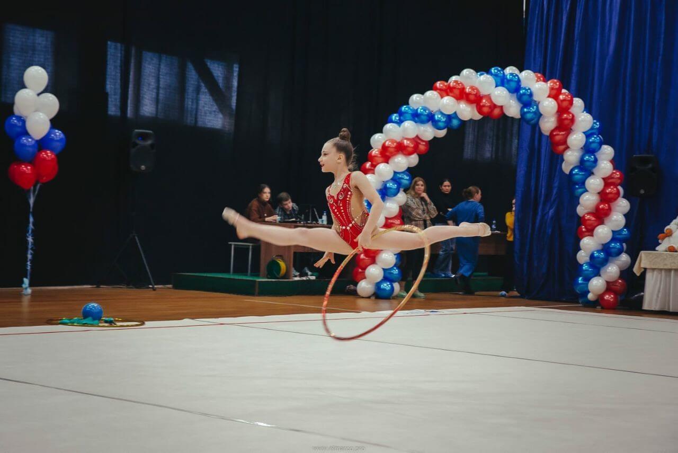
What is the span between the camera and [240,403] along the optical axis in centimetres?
331

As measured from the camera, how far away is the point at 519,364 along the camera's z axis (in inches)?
185

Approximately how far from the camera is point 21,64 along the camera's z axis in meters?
9.30

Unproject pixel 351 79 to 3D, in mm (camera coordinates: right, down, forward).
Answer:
(217, -2467, 12844)

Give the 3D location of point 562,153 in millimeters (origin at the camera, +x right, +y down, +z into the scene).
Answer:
(2862, -937, 9828)

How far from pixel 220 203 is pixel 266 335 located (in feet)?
19.8

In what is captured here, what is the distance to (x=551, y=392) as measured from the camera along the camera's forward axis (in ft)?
12.5

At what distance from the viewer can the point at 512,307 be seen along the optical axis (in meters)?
9.30

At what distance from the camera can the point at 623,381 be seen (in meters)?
4.19

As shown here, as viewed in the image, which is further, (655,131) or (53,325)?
(655,131)

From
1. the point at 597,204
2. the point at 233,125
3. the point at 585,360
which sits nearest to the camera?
the point at 585,360

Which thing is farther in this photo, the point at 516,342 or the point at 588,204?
the point at 588,204

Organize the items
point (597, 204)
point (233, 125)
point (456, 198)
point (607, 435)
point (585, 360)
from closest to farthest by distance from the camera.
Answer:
point (607, 435)
point (585, 360)
point (597, 204)
point (233, 125)
point (456, 198)

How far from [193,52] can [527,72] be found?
15.4 feet

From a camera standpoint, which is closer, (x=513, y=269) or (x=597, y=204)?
(x=597, y=204)

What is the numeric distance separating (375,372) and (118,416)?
1.64 m

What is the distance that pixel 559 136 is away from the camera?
9.70m

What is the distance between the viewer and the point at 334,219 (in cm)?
535

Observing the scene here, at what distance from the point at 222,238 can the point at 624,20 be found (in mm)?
6480

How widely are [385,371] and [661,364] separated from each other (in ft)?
6.20

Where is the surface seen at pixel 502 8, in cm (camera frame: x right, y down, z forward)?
(320, -426, 1498)

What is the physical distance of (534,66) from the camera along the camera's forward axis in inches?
444

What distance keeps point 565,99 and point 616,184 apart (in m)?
1.22
